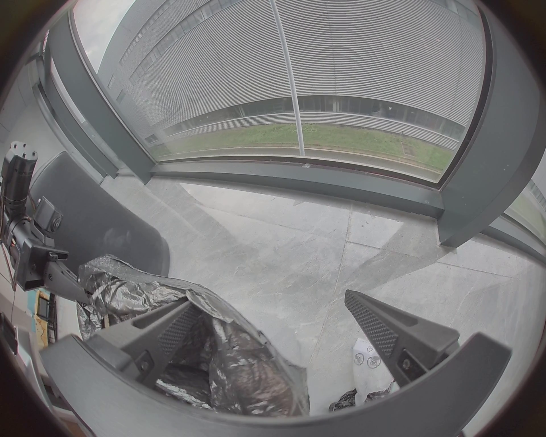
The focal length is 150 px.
Which of pixel (233,115) and pixel (290,86) is at the greater distance from the camera? -> pixel (233,115)
Find the depth of pixel (313,125). (Unit: centimetres) Just the number. -> 33.6
What depth does the camera see pixel (234,277) at? (Unit: centimetres) Just the number. -> 34.9
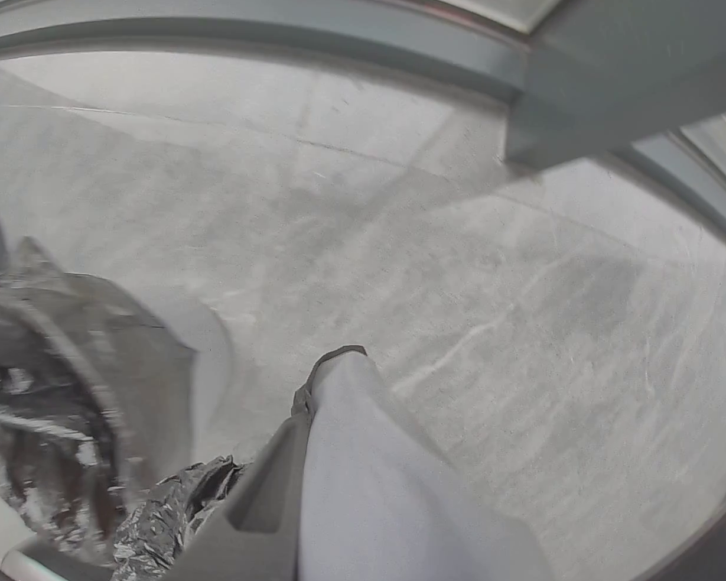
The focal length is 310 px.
Which of pixel (580,289) and pixel (256,282) is at the greater distance from the camera? -> pixel (580,289)
Find the depth of pixel (286,58). (Unit: centimetres) Just the number. -> 32.0
What depth does the camera see pixel (515,392) at? (Unit: centimetres) Just the number. -> 43.0
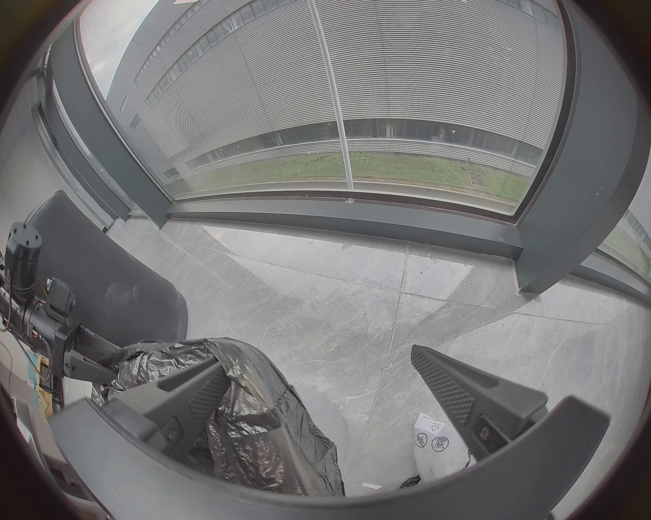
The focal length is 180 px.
Which of pixel (197,322) and pixel (471,164) is at the greater distance from the camera? -> pixel (197,322)
Find the depth of pixel (242,254). (Unit: centimetres) Just the number. -> 47.2
What depth does the camera see pixel (335,339) at? (Unit: centimetres) Just the number. -> 30.1
